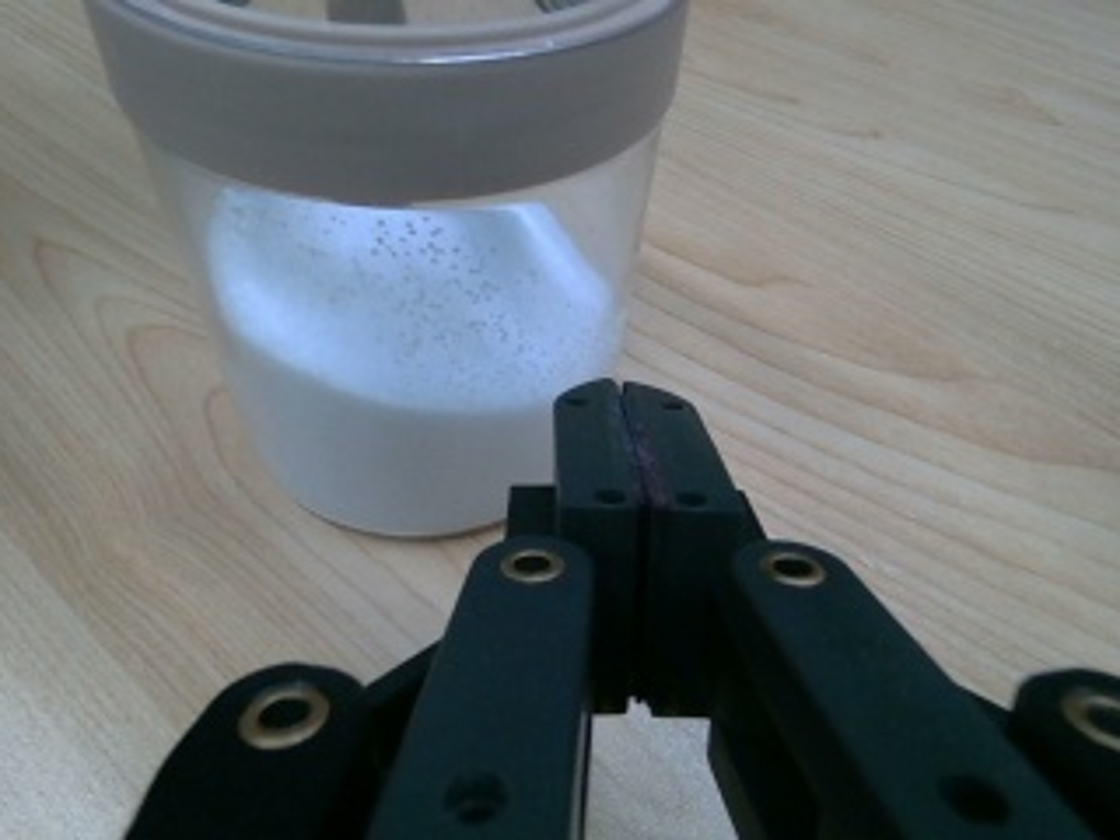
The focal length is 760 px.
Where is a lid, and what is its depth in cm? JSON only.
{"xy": [348, 99], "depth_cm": 7.8}
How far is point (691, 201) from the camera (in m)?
0.228
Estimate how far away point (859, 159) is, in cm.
25.2
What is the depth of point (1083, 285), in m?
0.215
